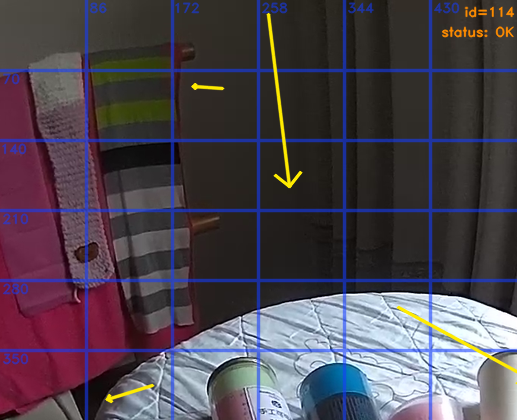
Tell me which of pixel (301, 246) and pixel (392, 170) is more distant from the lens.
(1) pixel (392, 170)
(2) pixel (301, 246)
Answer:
(2)
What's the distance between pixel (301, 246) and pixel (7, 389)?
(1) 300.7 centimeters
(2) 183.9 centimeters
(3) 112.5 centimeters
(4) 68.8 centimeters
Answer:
(3)
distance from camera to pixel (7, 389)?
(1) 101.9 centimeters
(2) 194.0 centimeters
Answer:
(1)
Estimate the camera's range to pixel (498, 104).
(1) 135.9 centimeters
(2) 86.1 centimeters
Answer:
(2)
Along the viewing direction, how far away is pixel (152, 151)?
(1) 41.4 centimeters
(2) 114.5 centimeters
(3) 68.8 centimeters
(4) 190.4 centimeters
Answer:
(2)
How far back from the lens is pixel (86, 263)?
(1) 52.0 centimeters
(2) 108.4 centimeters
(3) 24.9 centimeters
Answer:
(2)
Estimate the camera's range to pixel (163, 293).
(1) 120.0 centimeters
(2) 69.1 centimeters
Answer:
(1)
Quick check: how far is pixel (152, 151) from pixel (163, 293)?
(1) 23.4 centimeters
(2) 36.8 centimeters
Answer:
(2)
